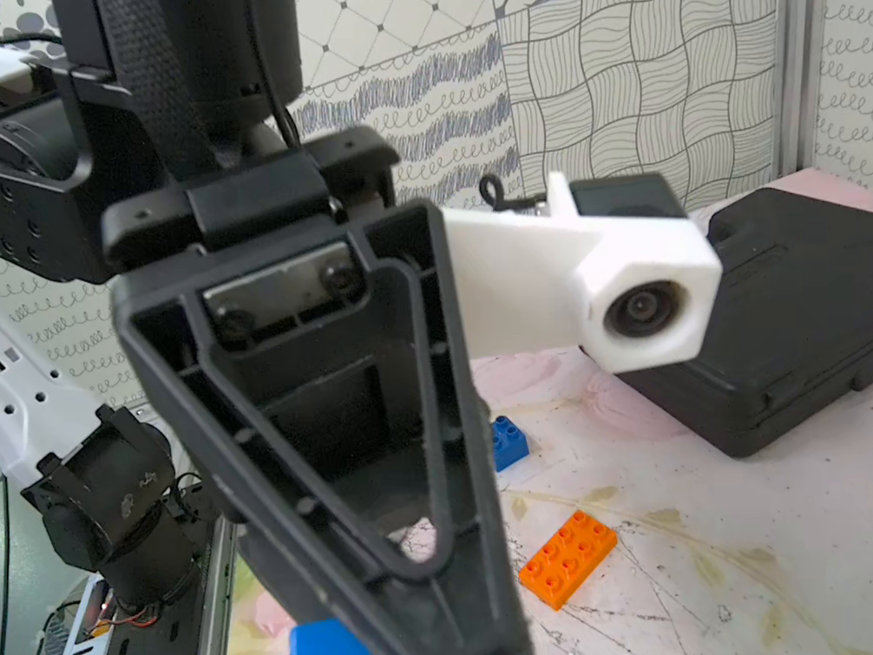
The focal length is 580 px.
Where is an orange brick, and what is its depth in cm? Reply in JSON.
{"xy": [557, 570], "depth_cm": 37.7}
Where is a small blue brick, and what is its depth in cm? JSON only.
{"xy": [516, 451], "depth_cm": 47.1}
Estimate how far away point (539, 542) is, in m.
0.408
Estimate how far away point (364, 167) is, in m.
0.127
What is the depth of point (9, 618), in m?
0.502
